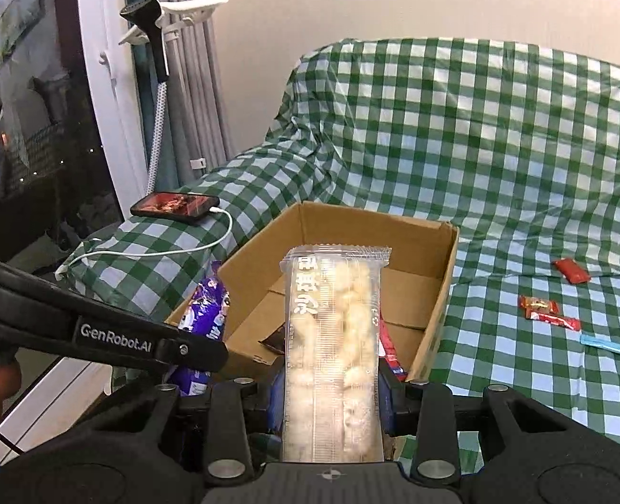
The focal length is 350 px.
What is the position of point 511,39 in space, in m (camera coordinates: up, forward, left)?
(0.536, 0.658, -0.477)

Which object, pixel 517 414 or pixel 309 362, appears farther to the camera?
pixel 309 362

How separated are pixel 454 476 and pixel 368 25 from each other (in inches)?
39.91

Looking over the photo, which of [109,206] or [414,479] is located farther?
[109,206]

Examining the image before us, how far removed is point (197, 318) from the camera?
0.185 metres

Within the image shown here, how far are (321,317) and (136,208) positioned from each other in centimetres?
53.4

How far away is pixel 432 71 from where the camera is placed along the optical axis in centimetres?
69.0

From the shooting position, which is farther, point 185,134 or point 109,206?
point 109,206

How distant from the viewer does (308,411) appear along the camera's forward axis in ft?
0.358

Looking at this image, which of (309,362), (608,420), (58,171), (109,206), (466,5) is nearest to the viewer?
(309,362)

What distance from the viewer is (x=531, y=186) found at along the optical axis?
2.125 ft

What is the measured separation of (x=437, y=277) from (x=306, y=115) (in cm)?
53.5

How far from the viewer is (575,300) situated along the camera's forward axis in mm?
487

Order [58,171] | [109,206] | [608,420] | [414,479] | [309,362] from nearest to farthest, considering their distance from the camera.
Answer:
1. [414,479]
2. [309,362]
3. [608,420]
4. [58,171]
5. [109,206]

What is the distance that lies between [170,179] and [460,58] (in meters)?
0.846

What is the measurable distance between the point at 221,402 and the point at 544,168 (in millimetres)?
784

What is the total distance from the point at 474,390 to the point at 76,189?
1.342 meters

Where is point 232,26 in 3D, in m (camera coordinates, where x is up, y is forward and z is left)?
(0.752, 0.997, 0.266)

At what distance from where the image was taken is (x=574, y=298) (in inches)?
19.38

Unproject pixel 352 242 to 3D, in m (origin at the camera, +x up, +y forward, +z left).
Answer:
(0.016, 0.602, -0.072)

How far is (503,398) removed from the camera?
75mm

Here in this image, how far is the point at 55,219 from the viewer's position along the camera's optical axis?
3.567 ft

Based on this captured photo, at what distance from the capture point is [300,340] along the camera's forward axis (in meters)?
0.125
